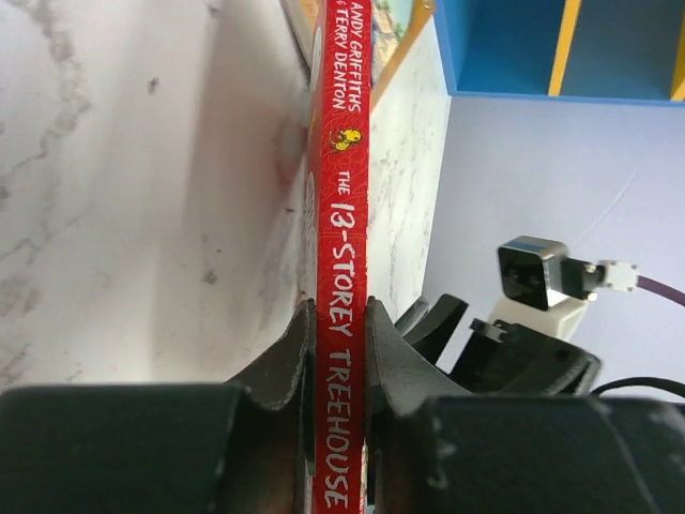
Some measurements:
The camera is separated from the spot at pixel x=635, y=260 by 62 cm.
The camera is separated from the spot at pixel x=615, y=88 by 51 cm.
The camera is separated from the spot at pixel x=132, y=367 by 17 cm.
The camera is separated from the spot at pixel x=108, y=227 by 15 cm.
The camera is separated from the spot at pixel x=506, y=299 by 29 cm.
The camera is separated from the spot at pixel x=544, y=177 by 65 cm.
